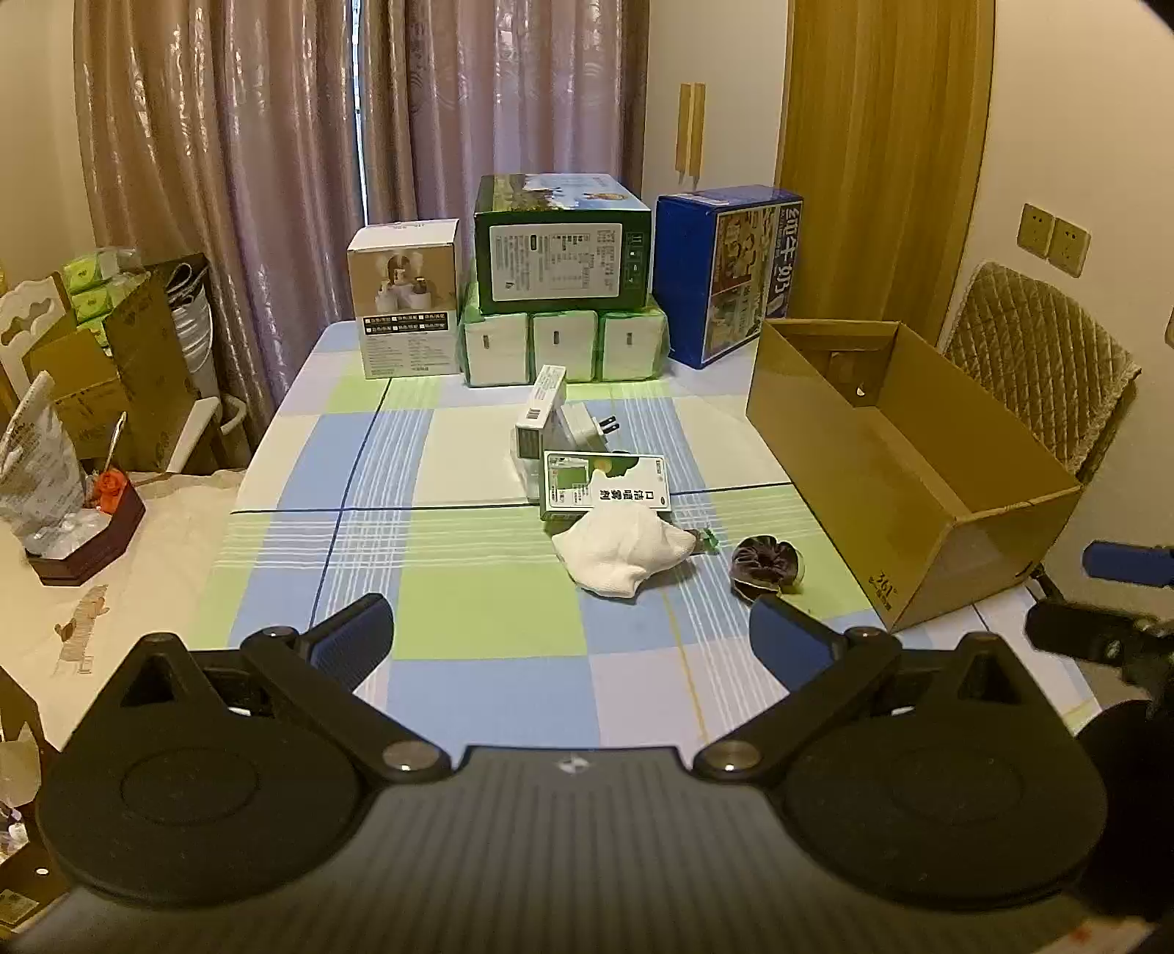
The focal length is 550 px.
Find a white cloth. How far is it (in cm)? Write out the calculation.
Location: (621, 541)
Opposite edges: (575, 579), (659, 518)
Apparent span = √((659 - 575)² + (579 - 518)²) = 104 px
True span ≈ 8.5 cm
Distance = focal length × true span / apparent span = 550 × 8.5 / 104 = 45.0 cm
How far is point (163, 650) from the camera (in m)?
0.071
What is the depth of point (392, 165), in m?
1.331
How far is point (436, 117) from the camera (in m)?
1.278
